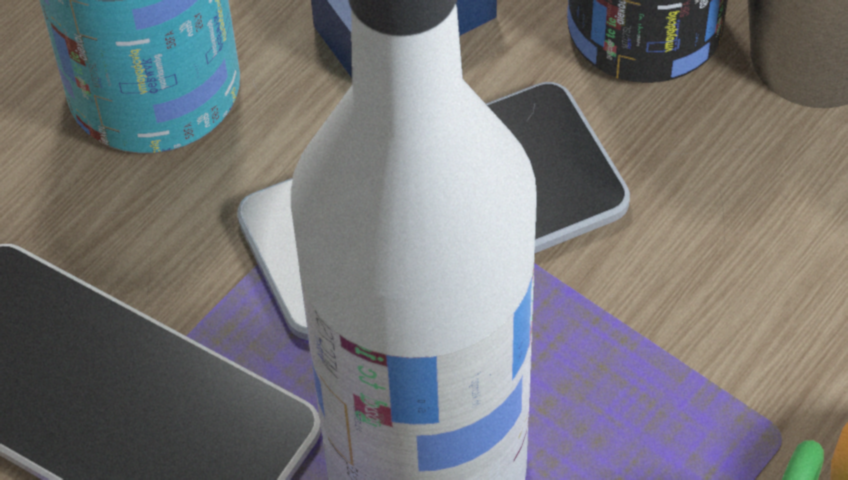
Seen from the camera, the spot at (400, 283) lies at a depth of 646 mm.
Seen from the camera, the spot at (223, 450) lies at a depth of 822 mm.
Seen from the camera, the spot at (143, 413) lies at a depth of 832 mm.
